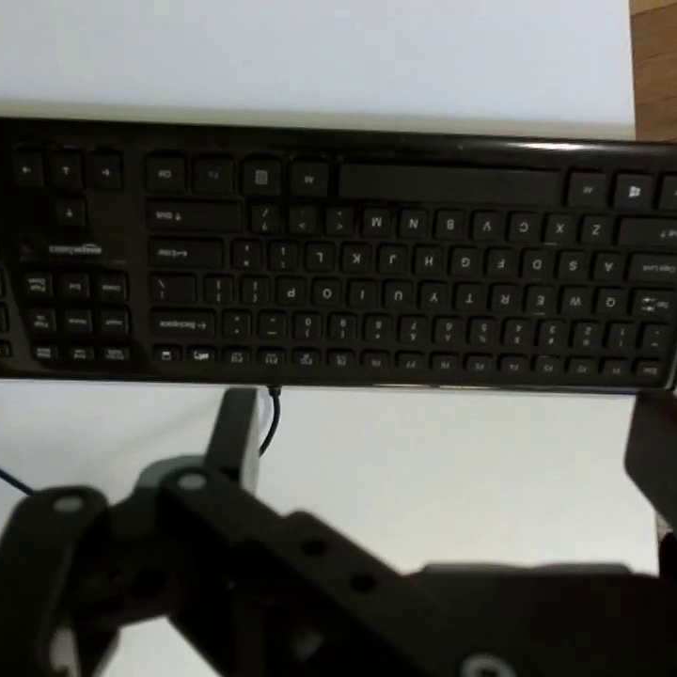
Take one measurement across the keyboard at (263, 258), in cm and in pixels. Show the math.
True size ~ 13.5 cm
Edges: (259, 382), (268, 128)
Size in the image = sqrt((268 - 259)**2 + (382 - 128)**2) = 254 px
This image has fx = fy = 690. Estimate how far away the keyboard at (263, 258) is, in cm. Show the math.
Depth = focal length * true size / size in the image = 690 * 13.5 / 254 = 36.7 cm
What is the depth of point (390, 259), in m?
0.358
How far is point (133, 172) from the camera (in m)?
0.344
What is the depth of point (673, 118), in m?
1.085
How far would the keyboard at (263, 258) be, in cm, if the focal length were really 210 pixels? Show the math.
Depth = focal length * true size / size in the image = 210 * 13.5 / 254 = 11.2 cm
